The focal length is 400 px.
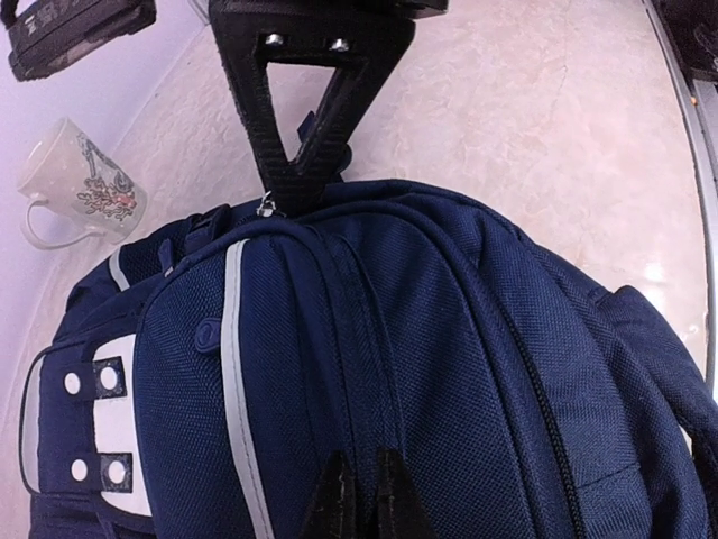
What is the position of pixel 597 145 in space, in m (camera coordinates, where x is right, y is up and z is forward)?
(0.167, 0.088, 0.236)

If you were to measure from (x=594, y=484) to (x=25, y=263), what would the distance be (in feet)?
2.159

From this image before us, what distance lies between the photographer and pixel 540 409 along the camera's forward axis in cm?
10.1

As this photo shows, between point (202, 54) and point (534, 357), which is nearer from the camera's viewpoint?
point (534, 357)

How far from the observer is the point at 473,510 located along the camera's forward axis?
3.41 inches

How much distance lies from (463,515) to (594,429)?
4.8 cm

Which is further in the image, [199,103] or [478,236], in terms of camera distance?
[199,103]

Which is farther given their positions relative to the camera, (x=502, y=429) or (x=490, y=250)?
(x=490, y=250)

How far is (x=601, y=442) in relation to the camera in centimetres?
9.6

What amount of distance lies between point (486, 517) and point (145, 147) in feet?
1.836

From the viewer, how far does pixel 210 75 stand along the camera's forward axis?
493 mm

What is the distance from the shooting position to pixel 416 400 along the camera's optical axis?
4.29 inches

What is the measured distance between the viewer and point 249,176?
35.1 centimetres

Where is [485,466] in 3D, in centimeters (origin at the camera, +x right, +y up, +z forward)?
(3.3, -5.1, 9.2)

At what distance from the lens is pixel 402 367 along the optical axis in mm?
115

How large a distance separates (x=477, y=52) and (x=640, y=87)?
0.150 meters

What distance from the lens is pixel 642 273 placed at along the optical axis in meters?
0.191
